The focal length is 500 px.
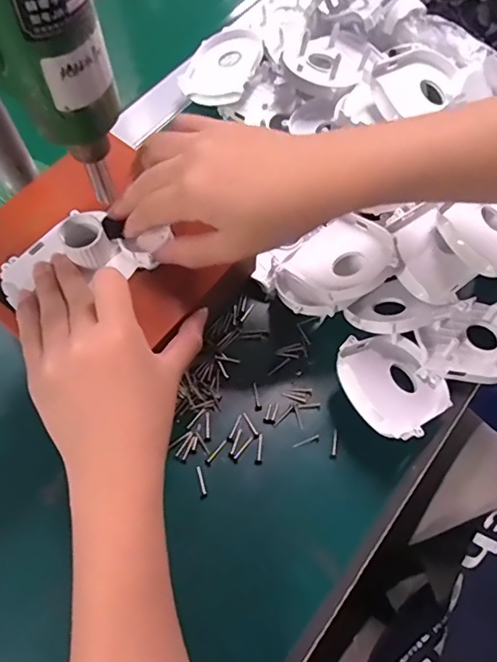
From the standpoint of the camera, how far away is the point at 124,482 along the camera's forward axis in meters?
0.257

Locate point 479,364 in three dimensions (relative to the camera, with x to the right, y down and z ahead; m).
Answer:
(0.164, 0.024, 0.355)

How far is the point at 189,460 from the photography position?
0.342 meters

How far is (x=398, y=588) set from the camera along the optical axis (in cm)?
49.6

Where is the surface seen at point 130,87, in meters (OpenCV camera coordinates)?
(-0.244, -0.501, 1.031)

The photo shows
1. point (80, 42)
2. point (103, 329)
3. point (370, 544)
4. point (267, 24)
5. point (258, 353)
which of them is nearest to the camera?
point (80, 42)

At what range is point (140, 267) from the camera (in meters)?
0.323

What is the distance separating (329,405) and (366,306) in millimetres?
78

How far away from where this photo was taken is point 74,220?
0.308m

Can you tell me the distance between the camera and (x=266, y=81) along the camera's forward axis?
47.0 cm

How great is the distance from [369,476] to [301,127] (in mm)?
273

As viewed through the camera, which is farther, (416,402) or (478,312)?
(478,312)

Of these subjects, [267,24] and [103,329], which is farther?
[267,24]

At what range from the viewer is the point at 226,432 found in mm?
351

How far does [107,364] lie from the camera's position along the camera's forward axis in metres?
0.260

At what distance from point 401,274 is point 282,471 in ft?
0.526

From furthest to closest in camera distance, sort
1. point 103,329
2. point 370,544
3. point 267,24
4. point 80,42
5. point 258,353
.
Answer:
point 267,24
point 258,353
point 370,544
point 103,329
point 80,42

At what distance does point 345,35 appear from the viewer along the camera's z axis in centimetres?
42.3

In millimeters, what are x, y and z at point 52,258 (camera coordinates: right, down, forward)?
(-123, -45, 313)

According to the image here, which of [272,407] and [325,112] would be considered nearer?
[272,407]

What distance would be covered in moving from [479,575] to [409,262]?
0.647 feet

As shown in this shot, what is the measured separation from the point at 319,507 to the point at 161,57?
3.233 feet

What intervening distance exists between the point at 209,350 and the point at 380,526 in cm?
16.9
